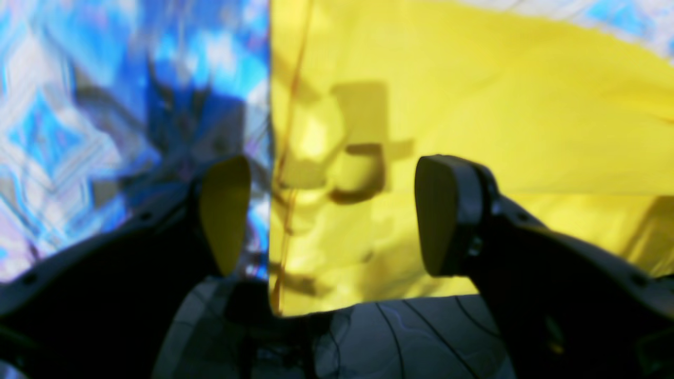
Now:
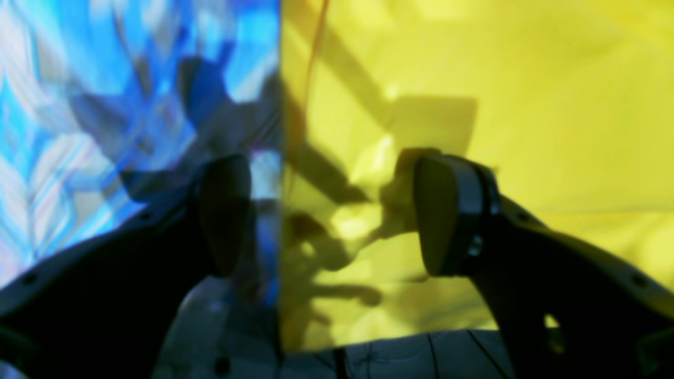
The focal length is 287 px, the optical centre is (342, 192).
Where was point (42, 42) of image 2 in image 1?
[84, 64]
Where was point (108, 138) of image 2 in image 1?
[130, 140]
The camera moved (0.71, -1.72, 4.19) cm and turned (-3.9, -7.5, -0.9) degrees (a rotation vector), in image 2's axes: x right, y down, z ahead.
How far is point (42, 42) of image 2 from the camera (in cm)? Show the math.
Same point in image 1: (84, 64)
Lens distortion: too large to triangulate
Estimated depth ≈ 10.4 cm
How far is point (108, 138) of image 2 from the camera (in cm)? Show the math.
Same point in image 1: (130, 140)
Lens distortion: small
With the camera's turn undone = (130, 140) rotated by (3.9, 7.5, 0.9) degrees = (182, 122)
Disparity in x = 182 − 108 = 74 px
Pixels from centre = 182 − 342 = -160 px
Depth = (focal length × move right − pixels from centre × move ahead) / disparity = (287 × 0.71 − (-160) × 4.19) / 74 = (203.77 − (-670.4)) / 74 = 874.17 / 74 = 11.8 cm
